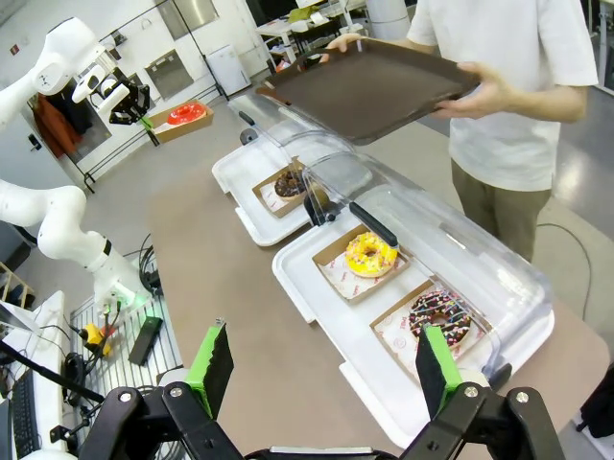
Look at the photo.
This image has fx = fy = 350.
distance camera pixel (258, 297)
(Unit: cm) No need to be exact. Number only.
Answer:
66
distance camera pixel (277, 213)
(Unit: cm) No need to be exact. Number only.
Answer:
78
distance camera pixel (177, 48)
(Unit: cm) No need to be exact. Number only.
Answer:
341
distance camera pixel (148, 61)
(Unit: cm) No need to be exact. Number only.
Answer:
332
